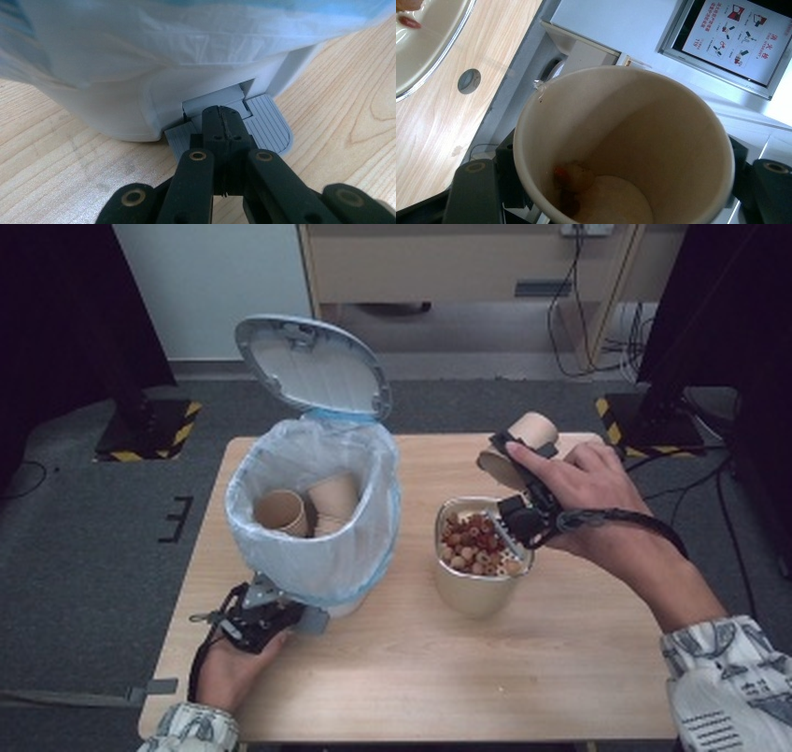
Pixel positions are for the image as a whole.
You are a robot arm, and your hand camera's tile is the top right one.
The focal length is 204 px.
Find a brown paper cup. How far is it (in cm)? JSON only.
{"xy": [620, 144], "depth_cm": 13.0}
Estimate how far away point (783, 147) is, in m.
1.534
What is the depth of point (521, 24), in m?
0.421
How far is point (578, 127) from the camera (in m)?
0.113
